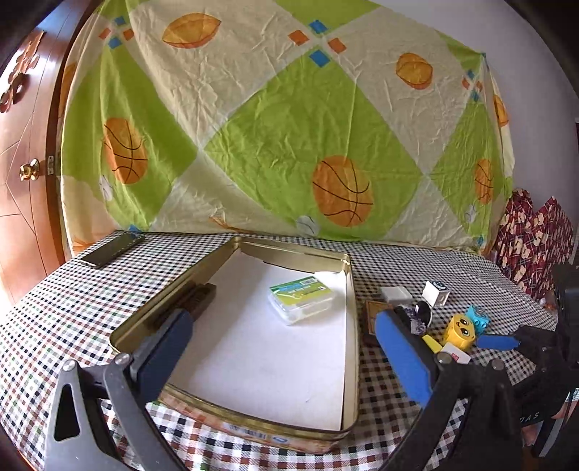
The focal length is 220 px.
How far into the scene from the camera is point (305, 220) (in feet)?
1.645

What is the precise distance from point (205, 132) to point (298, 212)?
0.269 m

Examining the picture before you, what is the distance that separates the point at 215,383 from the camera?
0.157 metres

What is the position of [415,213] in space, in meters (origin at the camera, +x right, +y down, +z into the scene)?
(0.351, -0.090, 0.508)

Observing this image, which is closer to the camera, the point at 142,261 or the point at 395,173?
the point at 142,261

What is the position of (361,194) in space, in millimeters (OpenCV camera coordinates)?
(180, -123, 475)

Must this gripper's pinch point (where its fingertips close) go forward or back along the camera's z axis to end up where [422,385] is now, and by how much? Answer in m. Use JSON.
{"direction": "back", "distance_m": 0.075}

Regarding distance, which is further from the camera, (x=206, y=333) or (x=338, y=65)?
(x=338, y=65)

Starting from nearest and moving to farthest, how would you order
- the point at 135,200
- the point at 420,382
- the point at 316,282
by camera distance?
the point at 420,382, the point at 316,282, the point at 135,200

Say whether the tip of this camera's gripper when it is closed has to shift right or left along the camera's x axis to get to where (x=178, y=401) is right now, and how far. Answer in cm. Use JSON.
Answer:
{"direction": "left", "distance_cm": 6.9}

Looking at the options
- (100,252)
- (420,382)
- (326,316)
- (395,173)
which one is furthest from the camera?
(395,173)

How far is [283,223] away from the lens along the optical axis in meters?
0.510

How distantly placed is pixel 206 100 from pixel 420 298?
0.556 meters

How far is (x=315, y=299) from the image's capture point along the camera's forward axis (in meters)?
0.259

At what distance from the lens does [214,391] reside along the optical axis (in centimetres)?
15.0

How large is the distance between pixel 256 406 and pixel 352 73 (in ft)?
1.935

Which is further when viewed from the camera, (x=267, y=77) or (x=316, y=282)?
(x=267, y=77)

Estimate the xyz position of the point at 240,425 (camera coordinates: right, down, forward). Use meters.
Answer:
(-0.025, 0.106, 0.099)

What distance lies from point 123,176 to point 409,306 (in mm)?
593

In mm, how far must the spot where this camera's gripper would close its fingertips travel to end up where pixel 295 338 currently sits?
115

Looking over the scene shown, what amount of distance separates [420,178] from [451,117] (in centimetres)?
23.9

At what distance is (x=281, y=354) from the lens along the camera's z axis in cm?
20.2

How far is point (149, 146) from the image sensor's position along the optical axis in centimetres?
38.3

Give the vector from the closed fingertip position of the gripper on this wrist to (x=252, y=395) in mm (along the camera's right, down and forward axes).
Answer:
(-25, 88, 23)

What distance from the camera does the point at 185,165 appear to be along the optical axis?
426mm

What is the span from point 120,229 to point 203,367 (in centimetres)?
47.4

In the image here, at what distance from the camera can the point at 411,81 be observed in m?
0.373
